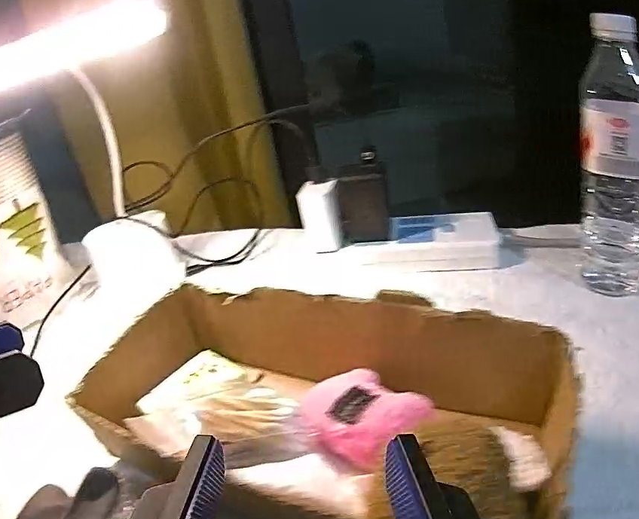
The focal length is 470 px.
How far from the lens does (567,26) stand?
28.85 inches

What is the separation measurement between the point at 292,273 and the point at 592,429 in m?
0.304

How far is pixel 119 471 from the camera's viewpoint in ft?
0.857

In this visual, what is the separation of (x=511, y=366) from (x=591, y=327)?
126 millimetres

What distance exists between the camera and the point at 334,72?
780 mm

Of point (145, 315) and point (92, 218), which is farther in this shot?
point (92, 218)

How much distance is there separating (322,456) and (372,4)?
753mm

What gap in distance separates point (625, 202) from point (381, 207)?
21.2cm

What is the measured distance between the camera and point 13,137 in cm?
39.9

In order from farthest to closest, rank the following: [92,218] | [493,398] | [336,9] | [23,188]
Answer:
[336,9], [92,218], [23,188], [493,398]

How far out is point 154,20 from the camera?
28.8 centimetres

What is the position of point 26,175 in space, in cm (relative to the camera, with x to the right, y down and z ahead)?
(-30.6, -10.0, 41.6)

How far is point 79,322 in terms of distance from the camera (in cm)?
43.9

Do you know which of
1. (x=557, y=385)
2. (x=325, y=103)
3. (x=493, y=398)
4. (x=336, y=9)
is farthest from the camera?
(x=325, y=103)

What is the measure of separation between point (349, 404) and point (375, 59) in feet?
2.279

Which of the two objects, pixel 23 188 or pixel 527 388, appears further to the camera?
pixel 23 188

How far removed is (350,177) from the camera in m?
0.411

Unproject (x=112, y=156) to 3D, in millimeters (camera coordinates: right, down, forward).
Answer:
(-205, -109, 428)

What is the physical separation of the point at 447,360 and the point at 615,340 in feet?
0.494

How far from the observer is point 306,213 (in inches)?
16.47

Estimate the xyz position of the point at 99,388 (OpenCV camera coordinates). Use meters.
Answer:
(-0.139, 0.078, 0.261)

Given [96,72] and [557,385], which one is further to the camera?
[96,72]

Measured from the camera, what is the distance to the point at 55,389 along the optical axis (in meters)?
0.345
